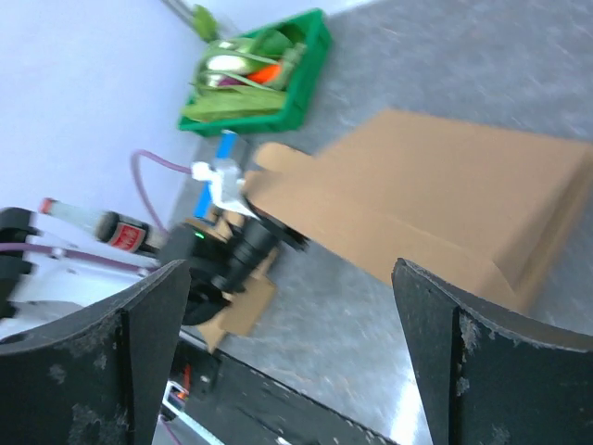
Need to know the nearer one: the spot at x=33, y=298 or the spot at x=435, y=220. Answer in a sentence.
Answer:
Of the spot at x=33, y=298 and the spot at x=435, y=220, the shallower in depth is the spot at x=435, y=220.
Estimate depth: the spot at x=390, y=417. Answer in a sentence.
Answer:
The depth of the spot at x=390, y=417 is 16.5 inches.
As seen in the photo, which lies farther from the camera: the spot at x=281, y=239 or the spot at x=560, y=335? Answer in a sentence.
Answer:
Of the two, the spot at x=281, y=239 and the spot at x=560, y=335, the farther is the spot at x=281, y=239.
How big is the depth gap between the spot at x=243, y=134 and the spot at x=471, y=177? Answer in a sentence.
Answer:
The extra depth of the spot at x=243, y=134 over the spot at x=471, y=177 is 17.6 inches.
how far is the spot at x=435, y=220 from the spot at x=390, y=417 in real life
Answer in a sentence.
Answer:
The distance separating the spot at x=390, y=417 and the spot at x=435, y=220 is roughly 9.9 inches.
